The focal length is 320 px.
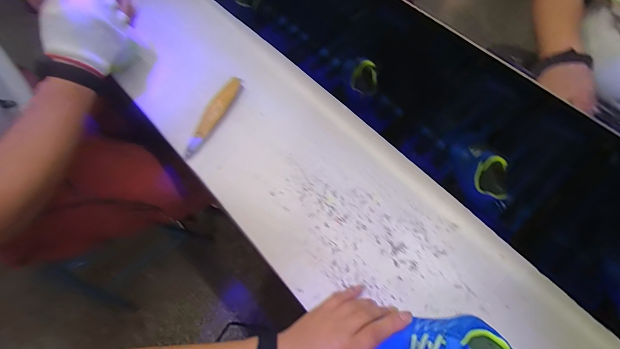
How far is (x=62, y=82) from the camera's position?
1.466 ft

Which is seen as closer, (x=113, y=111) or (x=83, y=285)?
(x=113, y=111)

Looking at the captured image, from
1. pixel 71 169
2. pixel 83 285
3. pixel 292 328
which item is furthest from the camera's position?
pixel 83 285

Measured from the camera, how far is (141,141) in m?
0.750

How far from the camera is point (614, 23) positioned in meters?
0.559

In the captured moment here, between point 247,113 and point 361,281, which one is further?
point 247,113

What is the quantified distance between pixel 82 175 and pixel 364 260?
17.94 inches

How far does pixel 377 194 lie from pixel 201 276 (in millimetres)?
902

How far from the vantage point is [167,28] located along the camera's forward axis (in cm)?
56.6

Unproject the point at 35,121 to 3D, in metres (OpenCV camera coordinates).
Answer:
(-0.388, -0.074, 0.447)

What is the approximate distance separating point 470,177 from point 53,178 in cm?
64.9

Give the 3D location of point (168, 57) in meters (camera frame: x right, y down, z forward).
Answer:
(-0.262, -0.215, 0.584)

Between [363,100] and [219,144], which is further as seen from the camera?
[363,100]

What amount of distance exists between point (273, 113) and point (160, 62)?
0.782ft

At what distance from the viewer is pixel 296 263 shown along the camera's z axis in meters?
0.441

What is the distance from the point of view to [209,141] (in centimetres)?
52.3

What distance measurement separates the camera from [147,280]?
1.154 metres

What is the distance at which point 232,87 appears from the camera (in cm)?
54.4

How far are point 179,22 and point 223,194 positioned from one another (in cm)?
33.8

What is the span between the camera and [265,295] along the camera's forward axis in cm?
112.5

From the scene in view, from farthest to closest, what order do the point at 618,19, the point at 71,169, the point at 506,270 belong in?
the point at 618,19, the point at 71,169, the point at 506,270

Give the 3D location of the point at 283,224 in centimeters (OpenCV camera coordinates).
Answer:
(-3.9, 7.3, 46.2)

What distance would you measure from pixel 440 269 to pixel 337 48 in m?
0.569
